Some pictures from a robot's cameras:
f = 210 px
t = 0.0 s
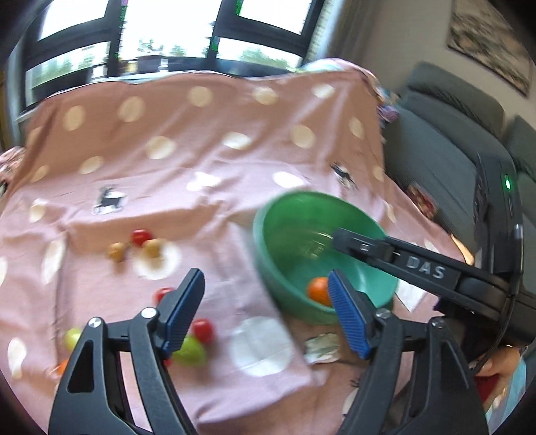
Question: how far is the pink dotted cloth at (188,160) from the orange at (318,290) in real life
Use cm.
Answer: 37.4 centimeters

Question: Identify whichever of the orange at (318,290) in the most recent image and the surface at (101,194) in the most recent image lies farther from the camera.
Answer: The surface at (101,194) in the most recent image

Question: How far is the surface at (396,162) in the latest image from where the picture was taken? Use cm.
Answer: 61.2 centimeters

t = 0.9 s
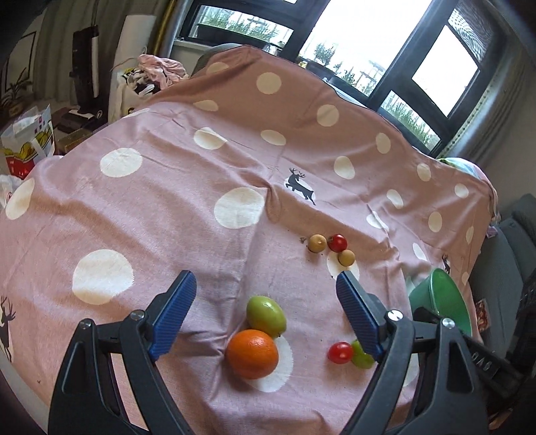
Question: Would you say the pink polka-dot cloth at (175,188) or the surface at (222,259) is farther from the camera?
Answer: The pink polka-dot cloth at (175,188)

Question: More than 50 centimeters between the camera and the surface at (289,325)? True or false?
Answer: False

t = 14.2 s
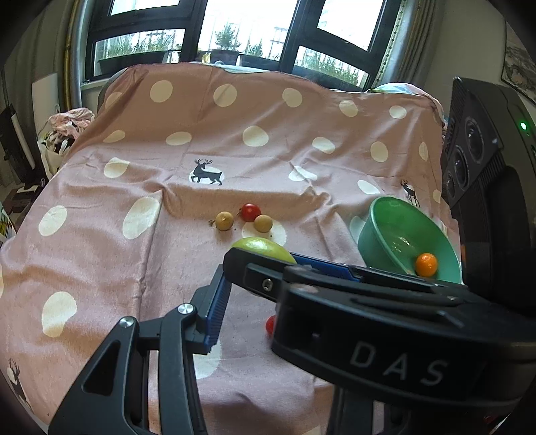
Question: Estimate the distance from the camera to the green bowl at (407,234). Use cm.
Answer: 33.8 centimeters

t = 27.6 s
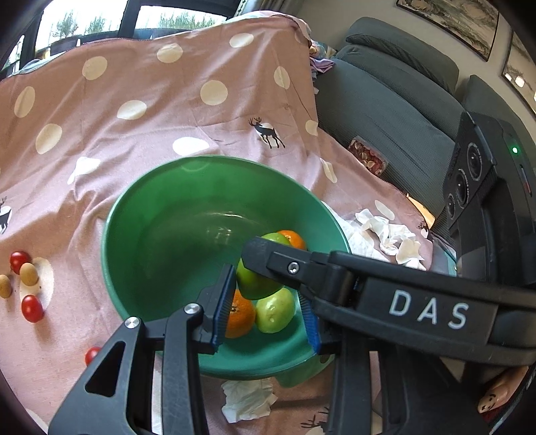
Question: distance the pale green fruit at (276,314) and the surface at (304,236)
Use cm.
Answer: 9.7 centimeters

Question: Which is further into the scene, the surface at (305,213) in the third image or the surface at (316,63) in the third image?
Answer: The surface at (316,63) in the third image

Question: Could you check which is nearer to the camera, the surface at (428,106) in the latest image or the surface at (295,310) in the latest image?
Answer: The surface at (295,310) in the latest image

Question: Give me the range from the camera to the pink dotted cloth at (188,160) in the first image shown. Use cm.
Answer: 42.2 centimeters

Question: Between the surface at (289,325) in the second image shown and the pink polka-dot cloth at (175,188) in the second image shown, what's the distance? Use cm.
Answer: 22.0 centimeters

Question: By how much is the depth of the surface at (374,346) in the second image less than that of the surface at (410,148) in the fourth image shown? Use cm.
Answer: 43.1 centimeters

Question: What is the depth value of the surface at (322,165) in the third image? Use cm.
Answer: 49.3 centimeters

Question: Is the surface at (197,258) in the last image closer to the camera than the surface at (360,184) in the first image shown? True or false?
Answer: True

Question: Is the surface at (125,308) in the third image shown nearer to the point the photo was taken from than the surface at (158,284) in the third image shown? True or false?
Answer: True

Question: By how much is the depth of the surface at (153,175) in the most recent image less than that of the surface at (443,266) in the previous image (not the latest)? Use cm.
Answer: 10.3 centimeters

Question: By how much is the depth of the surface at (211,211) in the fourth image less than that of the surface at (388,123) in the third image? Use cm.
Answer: 31.8 centimeters

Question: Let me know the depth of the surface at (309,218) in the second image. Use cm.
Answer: 30.7 centimeters

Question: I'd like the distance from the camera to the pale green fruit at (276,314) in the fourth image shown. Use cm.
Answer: 15.8 centimeters

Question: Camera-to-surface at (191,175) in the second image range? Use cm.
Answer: 28.0 centimeters

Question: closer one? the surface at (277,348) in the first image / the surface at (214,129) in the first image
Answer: The surface at (277,348) in the first image

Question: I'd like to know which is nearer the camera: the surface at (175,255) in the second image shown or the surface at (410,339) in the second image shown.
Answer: The surface at (410,339) in the second image shown

